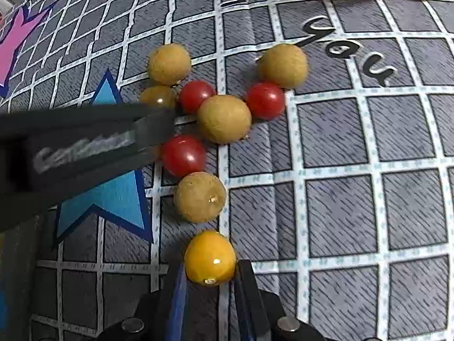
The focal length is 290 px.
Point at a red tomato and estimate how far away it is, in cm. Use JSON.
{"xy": [182, 156], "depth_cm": 13.2}
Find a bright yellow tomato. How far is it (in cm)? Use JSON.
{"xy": [210, 257], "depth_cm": 11.3}
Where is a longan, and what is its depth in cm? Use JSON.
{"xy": [200, 197], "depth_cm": 12.4}
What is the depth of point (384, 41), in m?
0.120
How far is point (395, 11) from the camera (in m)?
0.120
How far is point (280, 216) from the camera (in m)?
0.123
